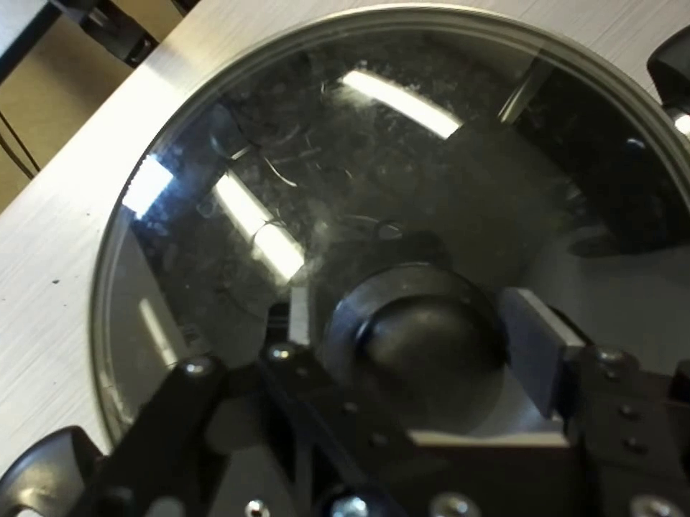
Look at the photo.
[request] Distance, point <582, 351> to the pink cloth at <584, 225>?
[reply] not visible
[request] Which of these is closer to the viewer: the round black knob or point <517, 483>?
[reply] point <517, 483>
